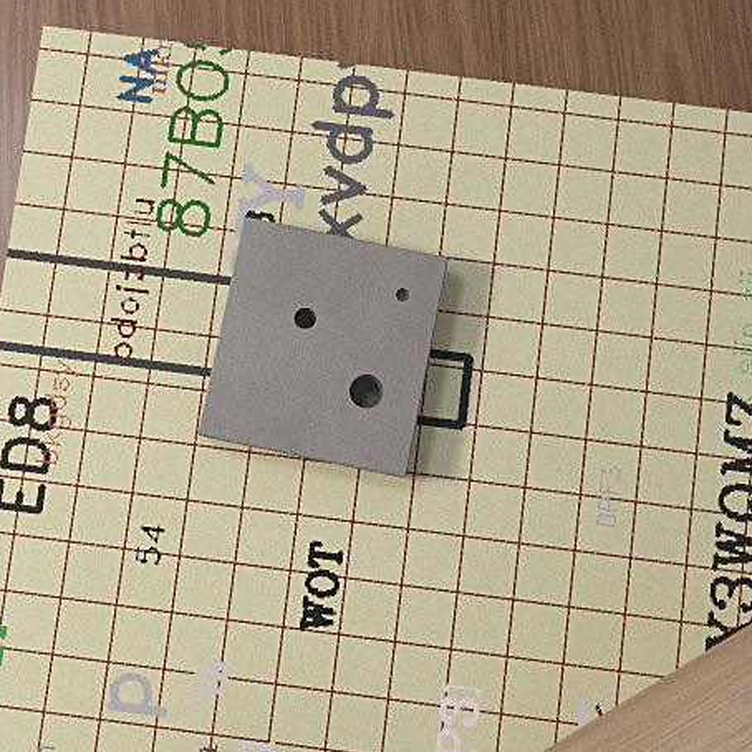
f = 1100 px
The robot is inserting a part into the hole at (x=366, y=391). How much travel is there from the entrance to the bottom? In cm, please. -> 1.3
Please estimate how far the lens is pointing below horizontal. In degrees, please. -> 83
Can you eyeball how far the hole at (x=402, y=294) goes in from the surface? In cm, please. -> 0.4
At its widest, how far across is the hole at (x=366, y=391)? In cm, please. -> 1.1
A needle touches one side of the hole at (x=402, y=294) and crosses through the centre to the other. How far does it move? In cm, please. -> 0.4
